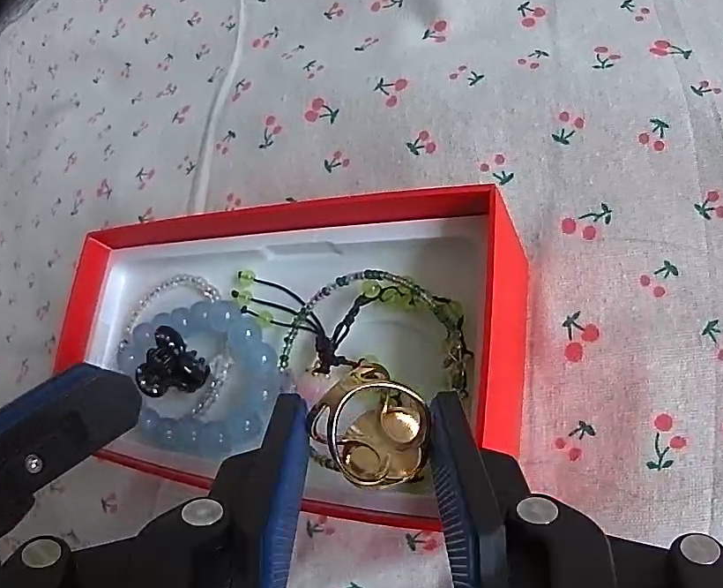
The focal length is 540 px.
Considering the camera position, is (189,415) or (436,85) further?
(436,85)

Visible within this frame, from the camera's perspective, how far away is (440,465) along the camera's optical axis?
0.104 m

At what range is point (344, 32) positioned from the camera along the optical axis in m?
0.260

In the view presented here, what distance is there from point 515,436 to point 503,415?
0.024m

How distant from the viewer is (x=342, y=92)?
0.773 feet

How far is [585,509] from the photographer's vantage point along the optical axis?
0.149 meters

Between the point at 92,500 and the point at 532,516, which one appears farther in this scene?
the point at 92,500

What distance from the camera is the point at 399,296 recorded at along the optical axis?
6.45 inches

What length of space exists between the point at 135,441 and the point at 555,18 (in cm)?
24.8

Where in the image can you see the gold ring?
[376, 430]

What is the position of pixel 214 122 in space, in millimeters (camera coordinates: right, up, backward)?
(-80, 92, -277)

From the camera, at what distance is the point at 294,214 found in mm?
175

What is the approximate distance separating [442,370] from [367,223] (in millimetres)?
53

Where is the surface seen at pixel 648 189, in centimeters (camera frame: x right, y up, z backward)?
(10.2, 3.6, -17.1)

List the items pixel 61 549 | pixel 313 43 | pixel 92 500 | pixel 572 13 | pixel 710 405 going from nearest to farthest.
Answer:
pixel 61 549
pixel 710 405
pixel 572 13
pixel 92 500
pixel 313 43

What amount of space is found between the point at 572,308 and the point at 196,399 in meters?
0.136

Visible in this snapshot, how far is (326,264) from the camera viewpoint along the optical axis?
181mm

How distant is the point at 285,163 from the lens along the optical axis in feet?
0.802
